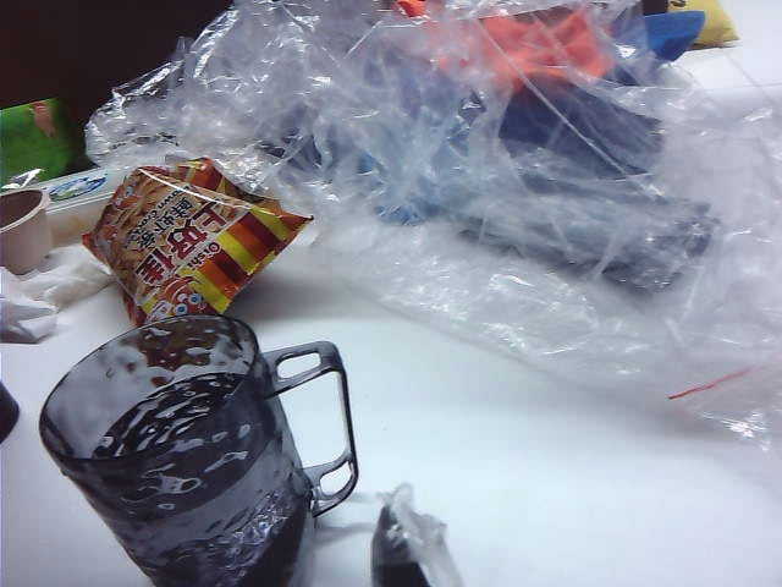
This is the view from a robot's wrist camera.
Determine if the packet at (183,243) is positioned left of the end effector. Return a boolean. True
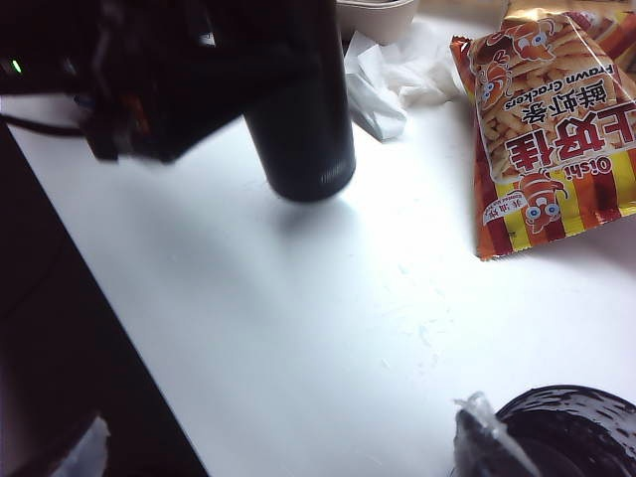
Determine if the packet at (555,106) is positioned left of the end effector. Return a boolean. False
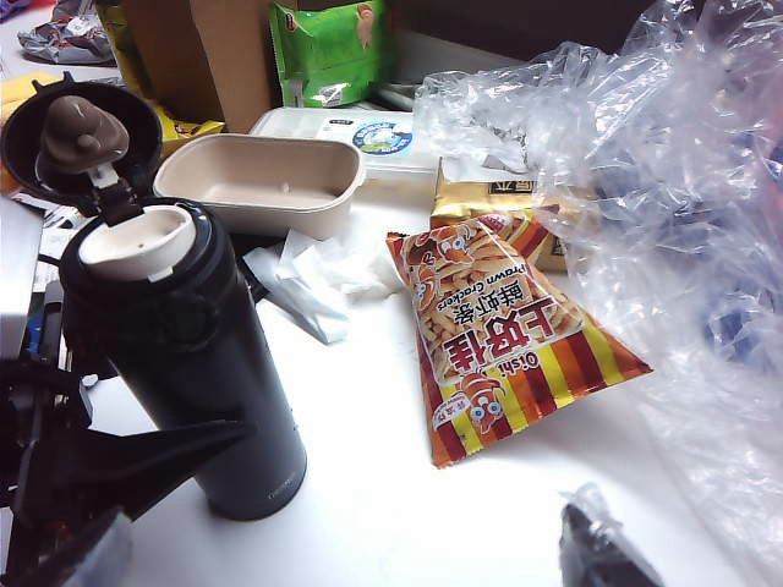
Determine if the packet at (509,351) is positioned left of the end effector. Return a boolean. False
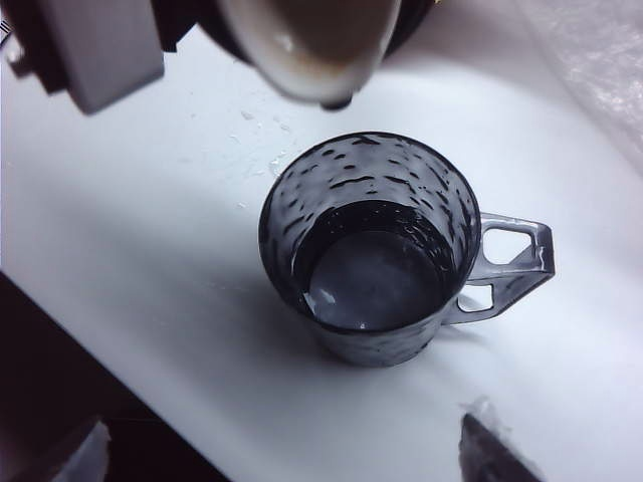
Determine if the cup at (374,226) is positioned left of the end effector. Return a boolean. False
